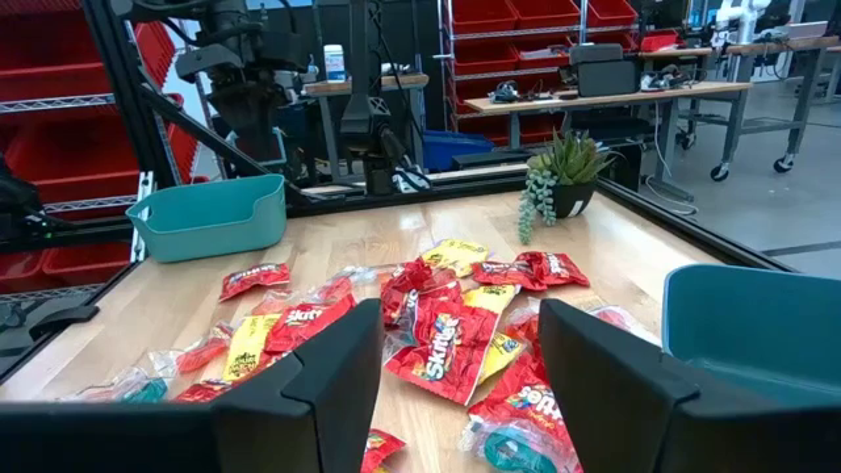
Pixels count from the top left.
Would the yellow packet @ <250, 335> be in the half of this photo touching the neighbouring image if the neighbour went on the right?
No

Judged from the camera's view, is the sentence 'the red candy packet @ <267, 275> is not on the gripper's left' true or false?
False

